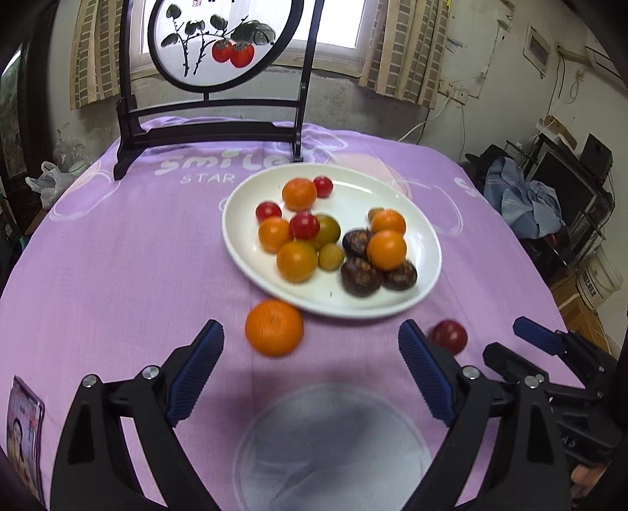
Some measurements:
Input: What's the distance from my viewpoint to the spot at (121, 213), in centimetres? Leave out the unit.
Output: 25.9
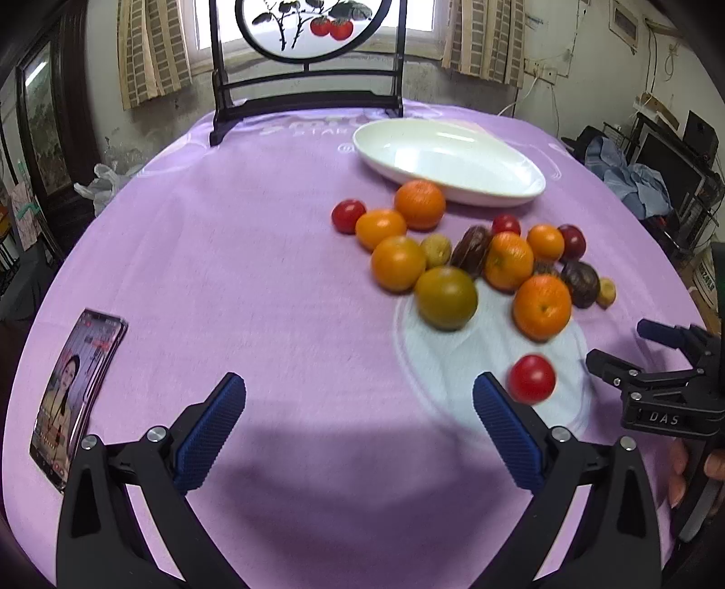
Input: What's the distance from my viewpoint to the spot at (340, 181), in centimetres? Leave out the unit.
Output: 29.3
